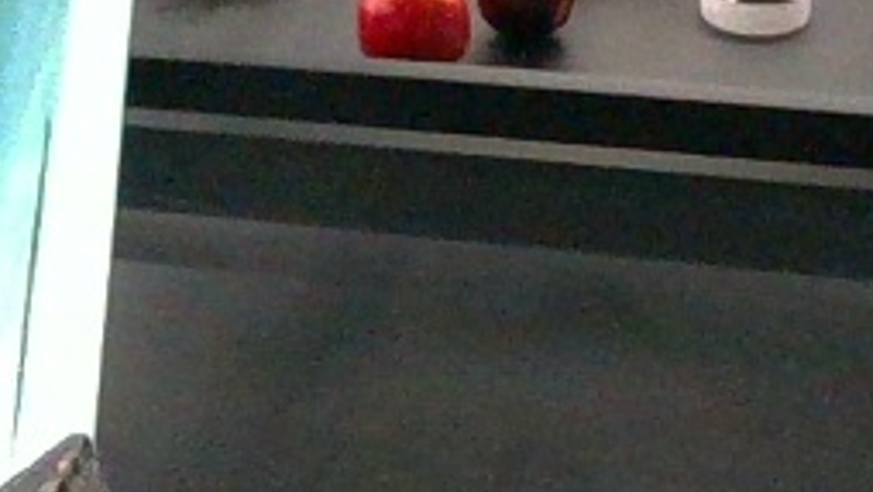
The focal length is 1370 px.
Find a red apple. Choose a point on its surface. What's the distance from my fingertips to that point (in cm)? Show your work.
Where the fingertips would meet: pixel (634, 468), depth ≈ 10.0 cm
Red apple: pixel (414, 15), depth ≈ 107.0 cm
Forward = object depth − fingertip depth = 107.0 − 10.0 = 97.0 cm
Right of the fingertips ≈ -9.6 cm
Down from the fingertips ≈ -13.6 cm
Straight-line distance = √(forward² + right² + down²) = √(97.0² + (-9.6)² + (-13.6)²) = 98.4 cm
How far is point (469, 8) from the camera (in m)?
1.193
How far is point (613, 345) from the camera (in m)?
0.806
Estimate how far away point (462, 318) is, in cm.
83.1
